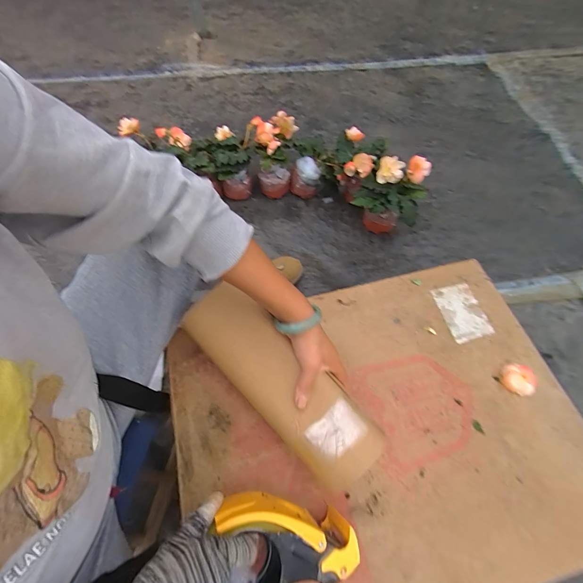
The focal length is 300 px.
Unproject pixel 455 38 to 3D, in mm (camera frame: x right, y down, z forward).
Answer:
(869, -1338, 1595)

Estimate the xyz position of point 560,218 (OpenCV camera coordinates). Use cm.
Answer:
(82.6, -22.6, 92.8)

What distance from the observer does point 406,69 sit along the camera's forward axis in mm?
1541

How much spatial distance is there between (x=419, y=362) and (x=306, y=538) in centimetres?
29.1

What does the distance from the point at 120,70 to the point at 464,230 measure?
58.56 inches

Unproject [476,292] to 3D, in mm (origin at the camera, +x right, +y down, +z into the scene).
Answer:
(336, 1, 548)

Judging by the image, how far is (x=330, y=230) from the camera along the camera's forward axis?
94.3 centimetres

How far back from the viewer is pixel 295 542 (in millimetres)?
317

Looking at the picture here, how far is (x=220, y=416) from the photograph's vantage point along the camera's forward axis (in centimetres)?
44.9

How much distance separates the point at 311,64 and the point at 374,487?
5.367ft

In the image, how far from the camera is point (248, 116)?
1.19 meters

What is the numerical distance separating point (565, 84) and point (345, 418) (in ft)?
6.02

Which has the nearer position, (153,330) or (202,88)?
(153,330)

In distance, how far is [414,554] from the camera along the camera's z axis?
371 millimetres

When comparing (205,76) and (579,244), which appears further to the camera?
(205,76)

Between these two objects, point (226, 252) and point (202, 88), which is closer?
point (226, 252)

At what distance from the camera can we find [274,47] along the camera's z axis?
152.8 centimetres

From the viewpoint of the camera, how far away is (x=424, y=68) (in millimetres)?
1501

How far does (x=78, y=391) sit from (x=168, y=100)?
128.4 centimetres

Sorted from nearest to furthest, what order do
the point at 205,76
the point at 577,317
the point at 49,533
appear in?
the point at 49,533 < the point at 577,317 < the point at 205,76

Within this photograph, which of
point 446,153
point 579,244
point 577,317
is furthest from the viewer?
point 446,153

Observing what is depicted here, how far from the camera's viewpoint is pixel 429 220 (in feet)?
3.12

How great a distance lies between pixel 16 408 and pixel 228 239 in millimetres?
195
